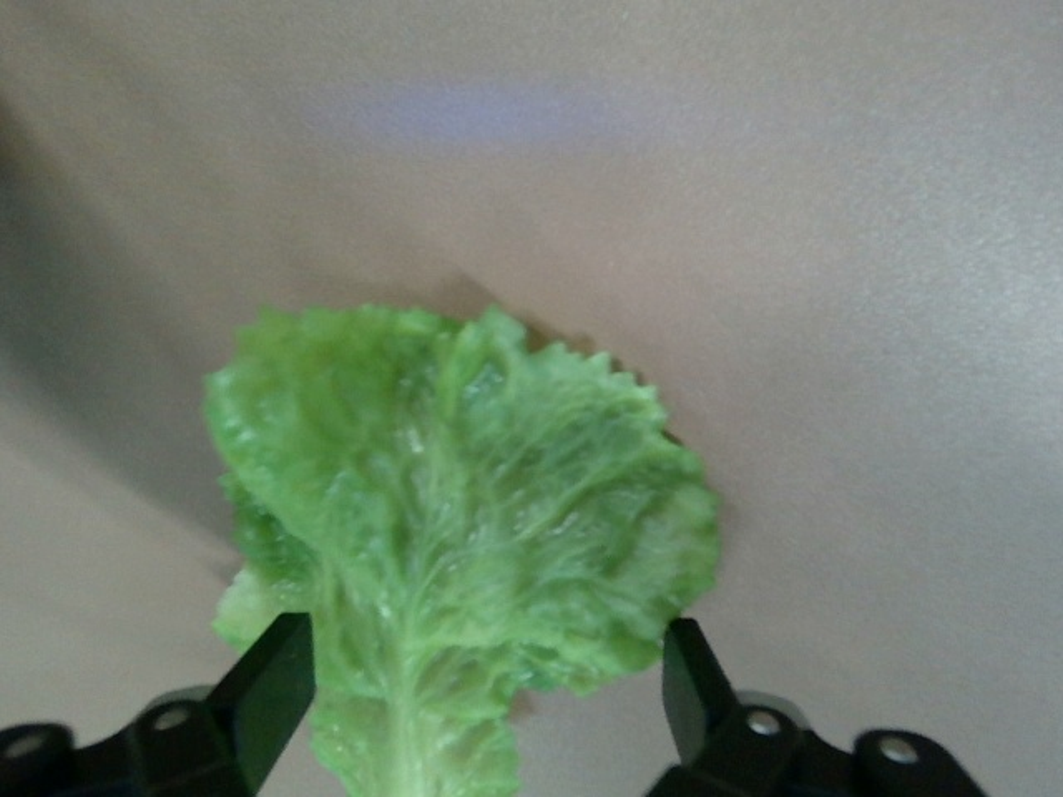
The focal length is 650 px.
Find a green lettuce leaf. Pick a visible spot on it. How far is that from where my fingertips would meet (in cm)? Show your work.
Where the fingertips would meet: at (493, 635), depth ≈ 16.4 cm
Green lettuce leaf: at (477, 507), depth ≈ 13.0 cm
Forward = object depth - fingertip depth = 13.0 - 16.4 = -3.4 cm
Right of the fingertips ≈ -0.1 cm
Down from the fingertips ≈ -3.8 cm
Total distance = √(forward² + right² + down²) = √((-3.4)² + (-0.1)² + (-3.8)²) = 5.1 cm
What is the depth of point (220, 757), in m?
0.099
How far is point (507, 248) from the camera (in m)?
0.128
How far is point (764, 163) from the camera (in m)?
0.115
